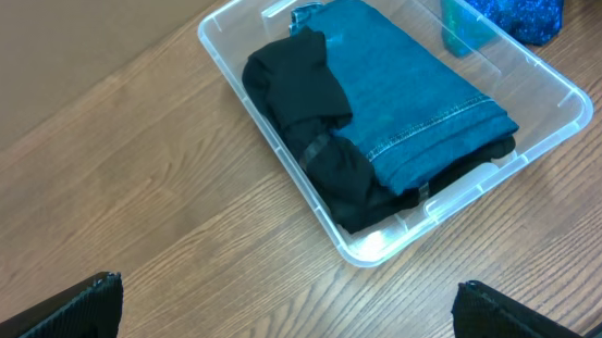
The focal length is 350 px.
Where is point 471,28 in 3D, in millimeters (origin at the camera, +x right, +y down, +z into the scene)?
(196, -161, 408)

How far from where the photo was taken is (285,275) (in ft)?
1.515

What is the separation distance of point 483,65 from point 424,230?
23.0 cm

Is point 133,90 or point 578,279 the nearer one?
point 578,279

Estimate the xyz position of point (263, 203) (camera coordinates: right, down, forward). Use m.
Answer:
(-0.053, 0.050, 0.505)

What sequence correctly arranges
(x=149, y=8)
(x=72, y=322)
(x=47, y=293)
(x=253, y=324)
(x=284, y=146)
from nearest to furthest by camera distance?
(x=72, y=322)
(x=284, y=146)
(x=253, y=324)
(x=47, y=293)
(x=149, y=8)

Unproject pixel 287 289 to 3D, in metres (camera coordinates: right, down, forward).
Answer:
(-0.017, 0.156, 0.455)

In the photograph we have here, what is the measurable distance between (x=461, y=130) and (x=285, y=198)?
0.241m

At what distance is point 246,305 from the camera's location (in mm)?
457

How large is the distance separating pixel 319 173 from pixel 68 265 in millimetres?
436

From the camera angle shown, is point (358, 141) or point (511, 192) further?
point (511, 192)

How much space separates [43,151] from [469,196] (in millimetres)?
692

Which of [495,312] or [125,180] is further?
[125,180]

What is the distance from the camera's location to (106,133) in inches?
24.01

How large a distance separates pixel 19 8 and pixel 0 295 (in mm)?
439

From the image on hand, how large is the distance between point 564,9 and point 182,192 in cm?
63.2

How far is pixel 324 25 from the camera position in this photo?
49.0cm

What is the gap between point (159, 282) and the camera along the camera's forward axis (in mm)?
491

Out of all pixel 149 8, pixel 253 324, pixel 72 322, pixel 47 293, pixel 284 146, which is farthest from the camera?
pixel 149 8

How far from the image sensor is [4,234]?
574mm

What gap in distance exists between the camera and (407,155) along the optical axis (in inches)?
14.76

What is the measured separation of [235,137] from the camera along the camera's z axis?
1.818ft

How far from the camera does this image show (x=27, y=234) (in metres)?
0.565
